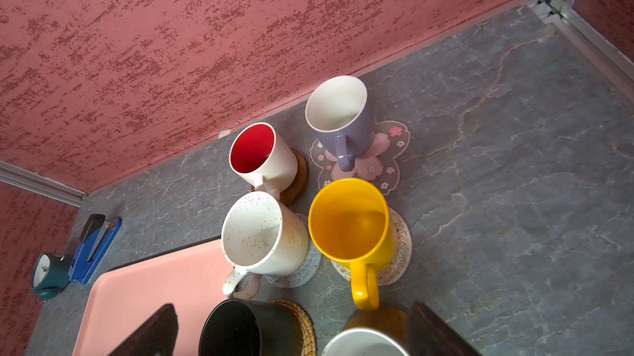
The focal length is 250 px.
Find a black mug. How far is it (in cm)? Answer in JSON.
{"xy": [269, 352], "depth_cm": 24.7}
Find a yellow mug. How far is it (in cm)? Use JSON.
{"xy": [352, 229], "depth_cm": 33.1}
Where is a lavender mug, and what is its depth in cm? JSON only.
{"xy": [337, 111], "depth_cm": 38.3}
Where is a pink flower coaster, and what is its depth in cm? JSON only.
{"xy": [377, 168], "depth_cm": 36.2}
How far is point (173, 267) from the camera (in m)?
0.466
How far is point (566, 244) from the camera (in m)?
0.243
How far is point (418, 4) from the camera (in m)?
0.392
